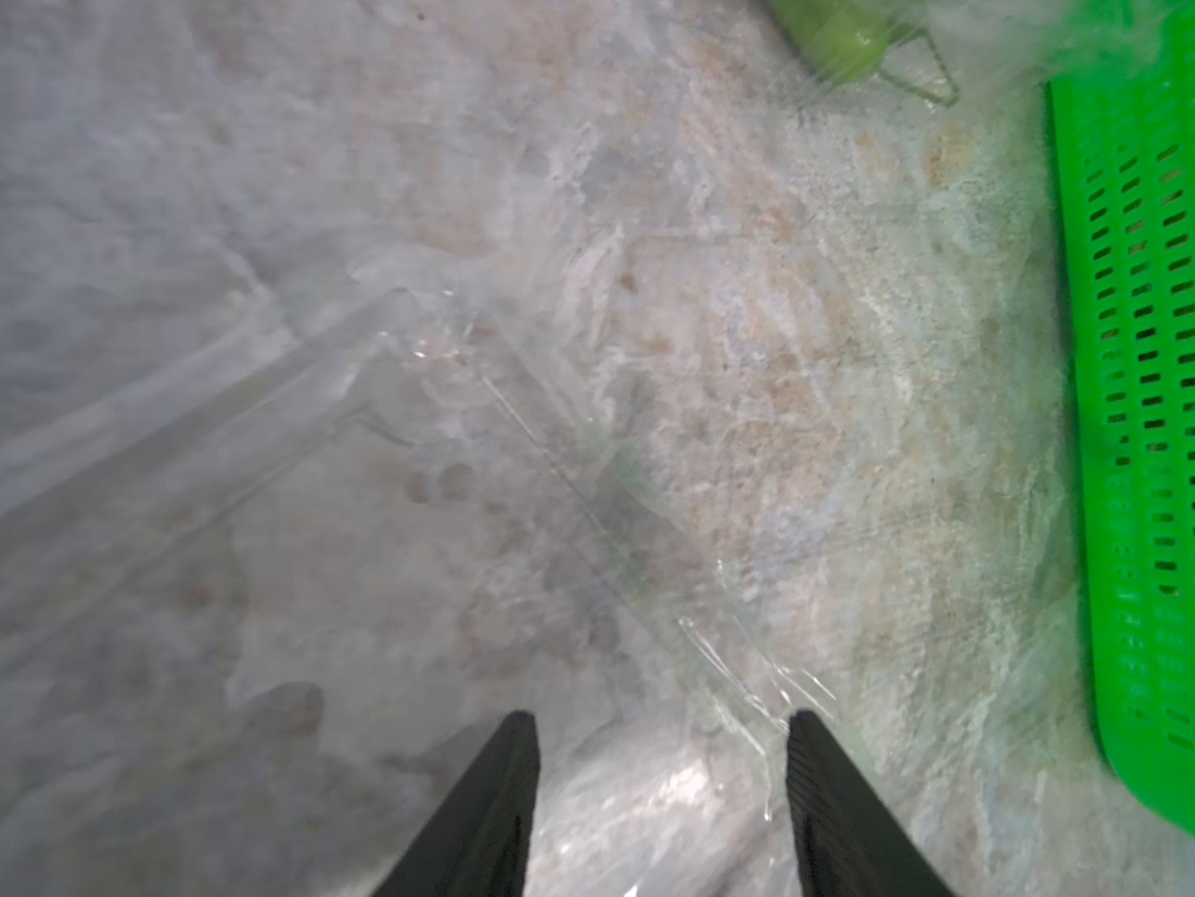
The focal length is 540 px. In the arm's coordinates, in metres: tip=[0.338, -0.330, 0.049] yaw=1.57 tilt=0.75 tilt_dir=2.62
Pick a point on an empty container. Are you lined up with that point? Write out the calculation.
Empty container: pixel (408, 438)
Spot straight below the gripper: (606, 682)
Offset right in the picture: about -0.045 m
Offset up in the picture: about 0.051 m
Picture right, in the arm's axes = (cos(yaw), sin(yaw)) = (cos(1.57), sin(1.57)) = (0.001, 1.000)
Picture up, in the arm's axes = (-sin(yaw), cos(yaw)) = (-1.000, 0.001)
Move = offset right * picture right + offset up * picture up = -0.045 * (0.001, 1.000) + 0.051 * (-1.000, 0.001) = (-0.051, -0.045) m
New position = tip + move = (0.338, -0.330) + (-0.051, -0.045) = (0.287, -0.375) m
Distance to move = sqrt((-0.051)^2 + (-0.045)^2) = 0.068 m
Lined up (within 0.02 m)? 0.068 >= 0.02, so no
